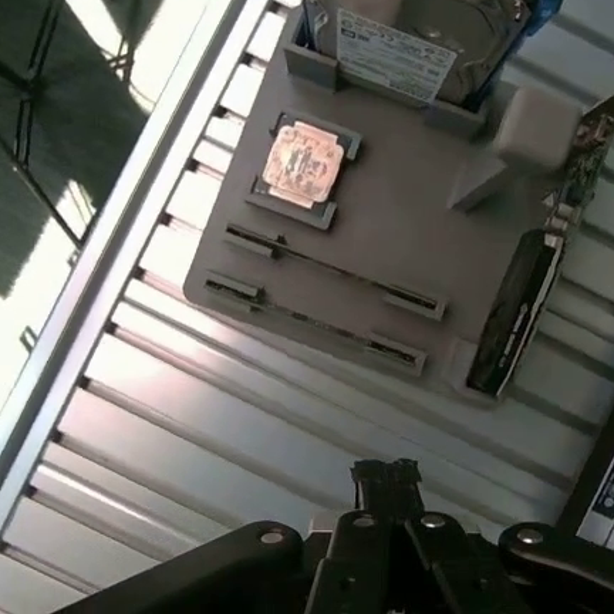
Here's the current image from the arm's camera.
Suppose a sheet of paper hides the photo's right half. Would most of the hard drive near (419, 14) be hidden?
yes

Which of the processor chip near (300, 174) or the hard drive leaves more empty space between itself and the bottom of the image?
the hard drive

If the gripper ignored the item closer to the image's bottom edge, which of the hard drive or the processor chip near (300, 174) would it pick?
the hard drive

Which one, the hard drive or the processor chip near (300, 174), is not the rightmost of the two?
the processor chip

